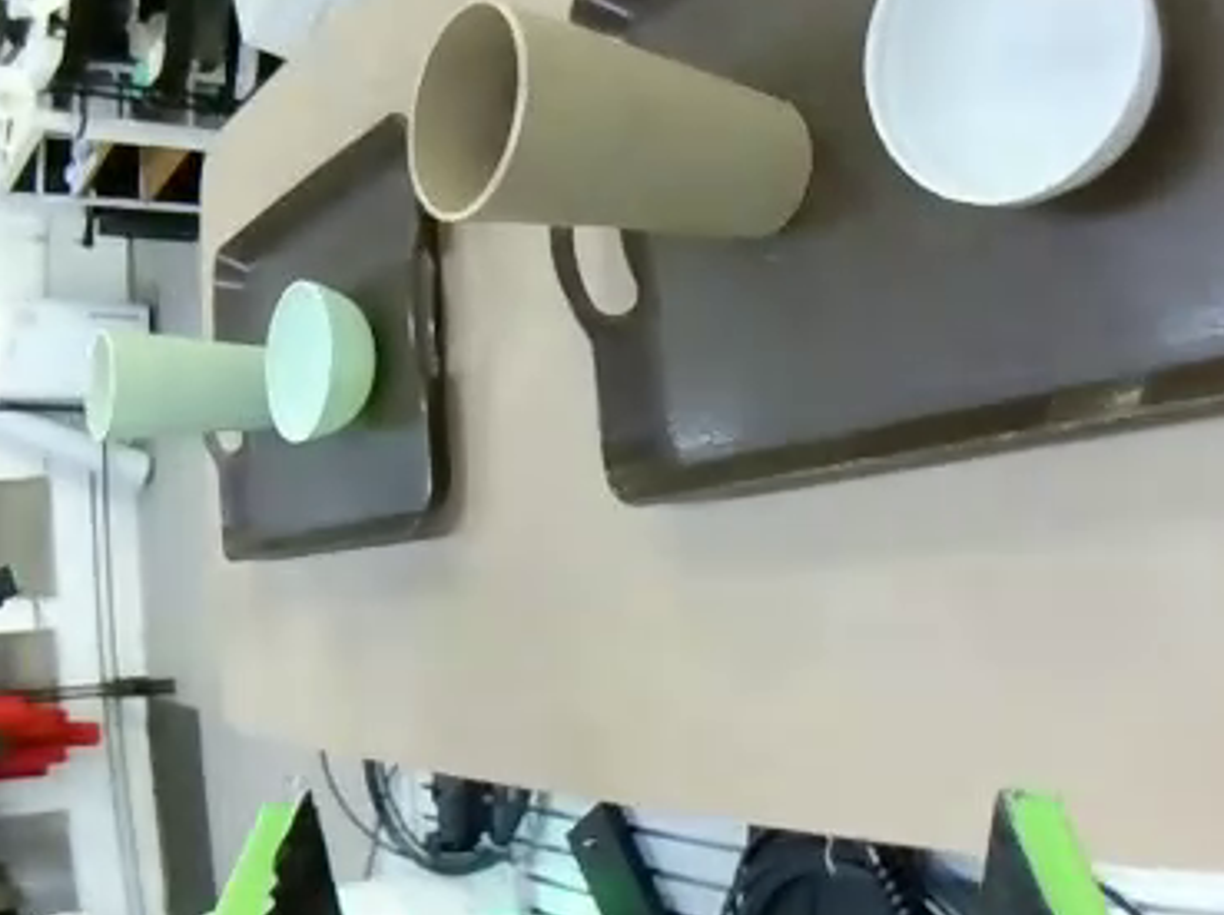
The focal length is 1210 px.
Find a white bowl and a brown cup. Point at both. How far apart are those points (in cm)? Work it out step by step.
White bowl: at (1013, 51), depth ~ 42.6 cm
Brown cup: at (548, 124), depth ~ 41.7 cm
Gap across the image ~ 18.0 cm
Depth gap = 42.6 - 41.7 = 0.9 cm
Straight-line distance = sqrt(gap across the image**2 + depth gap**2) = sqrt(18.0**2 + 0.9**2) = 18.0 cm
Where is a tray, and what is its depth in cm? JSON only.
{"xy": [910, 326], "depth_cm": 48.3}
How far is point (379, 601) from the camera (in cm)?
85.5
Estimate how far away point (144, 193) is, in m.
3.262
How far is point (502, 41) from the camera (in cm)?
46.0
